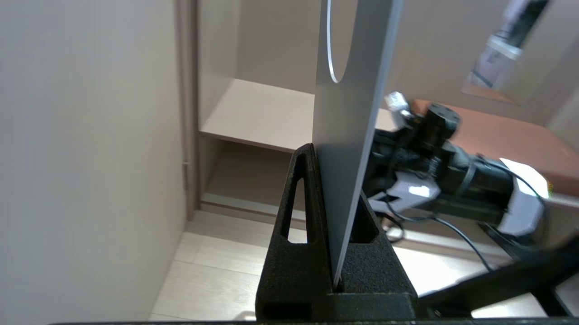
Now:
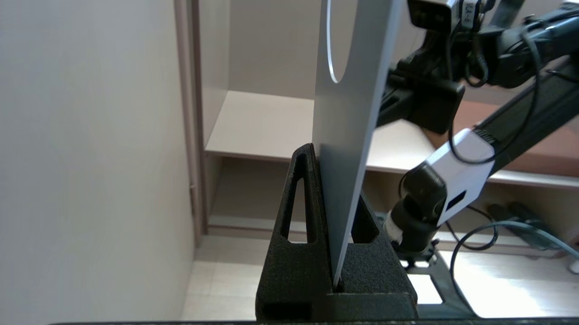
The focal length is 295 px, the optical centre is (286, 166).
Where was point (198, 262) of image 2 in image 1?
[188, 233]
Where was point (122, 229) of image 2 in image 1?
[104, 186]
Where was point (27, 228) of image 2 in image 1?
[15, 168]
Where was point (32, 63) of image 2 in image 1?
[26, 44]
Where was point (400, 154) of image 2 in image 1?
hidden
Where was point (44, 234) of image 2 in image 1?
[29, 175]
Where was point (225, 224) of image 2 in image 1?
[217, 201]
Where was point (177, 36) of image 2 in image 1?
[176, 26]
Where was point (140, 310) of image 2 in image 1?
[119, 259]
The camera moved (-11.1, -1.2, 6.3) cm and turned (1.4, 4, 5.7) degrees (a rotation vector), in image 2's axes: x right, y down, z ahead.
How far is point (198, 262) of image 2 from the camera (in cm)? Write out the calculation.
Match in image 1: (188, 233)
Lens distortion: small
Corrected for the turn = (188, 233) rotated by (-1.4, -4, -5.7) degrees = (172, 253)
Parallax in x = 172 − 198 = -26 px
Pixels from centre = 172 − 286 = -114 px
Depth = (focal length × move right − pixels from centre × move ahead) / parallax = (295 × (-11.1) − (-114) × 6.3) / (-26) = (-3274.5 − (-718.2)) / (-26) = -2556.3 / (-26) = 98.3 cm
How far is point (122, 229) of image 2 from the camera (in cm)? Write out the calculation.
Match in image 1: (104, 186)
Lens distortion: small
Corrected for the turn = (104, 186) rotated by (-1.4, -4, -5.7) degrees = (77, 214)
Parallax in x = 77 − 122 = -45 px
Pixels from centre = 77 − 286 = -209 px
Depth = (focal length × move right − pixels from centre × move ahead) / parallax = (295 × (-11.1) − (-209) × 6.3) / (-45) = (-3274.5 − (-1316.7)) / (-45) = -1957.8 / (-45) = 43.5 cm
